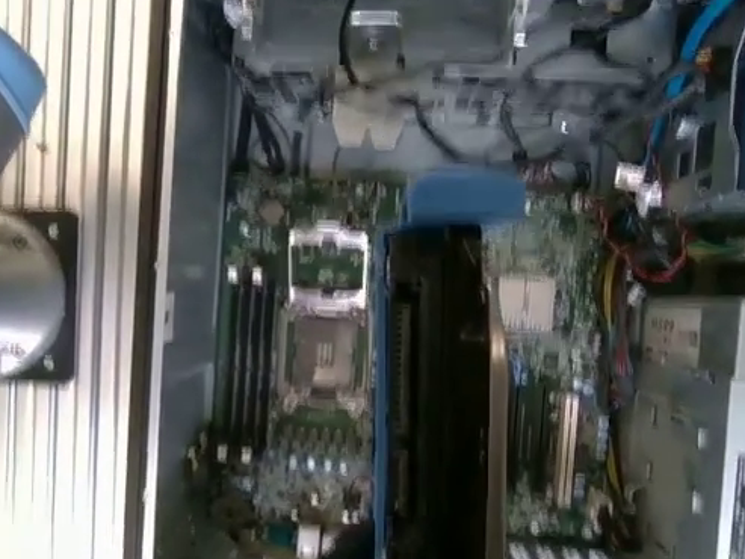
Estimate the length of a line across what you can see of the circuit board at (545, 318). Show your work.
True size ≈ 26.7 cm
Endpoints: (540, 197), (554, 535)
Size in pixels = √((554 - 540)² + (535 - 197)²) = 338 px
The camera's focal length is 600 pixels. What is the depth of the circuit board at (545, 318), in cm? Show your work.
Distance = focal length · true size / size in pixels = 600 · 26.7 / 338 = 47.4 cm
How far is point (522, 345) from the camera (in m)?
0.474
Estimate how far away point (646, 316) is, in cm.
42.7
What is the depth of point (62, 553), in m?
0.521
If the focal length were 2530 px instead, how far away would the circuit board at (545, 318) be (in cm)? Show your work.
Distance = focal length · true size / size in pixels = 2530 · 26.7 / 338 = 199.9 cm
